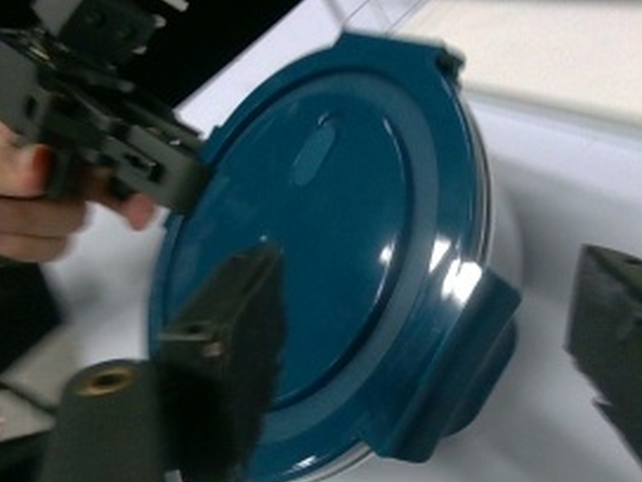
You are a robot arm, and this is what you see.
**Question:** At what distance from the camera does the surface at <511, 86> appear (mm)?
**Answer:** roughly 256 mm

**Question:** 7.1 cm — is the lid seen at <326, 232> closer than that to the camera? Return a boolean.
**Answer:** false

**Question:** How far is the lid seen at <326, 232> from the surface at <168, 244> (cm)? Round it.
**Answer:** roughly 9 cm

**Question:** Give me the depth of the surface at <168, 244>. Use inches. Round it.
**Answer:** roughly 9 in

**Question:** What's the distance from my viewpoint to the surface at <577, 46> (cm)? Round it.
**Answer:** roughly 24 cm

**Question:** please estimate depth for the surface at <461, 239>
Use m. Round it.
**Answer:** roughly 0.12 m

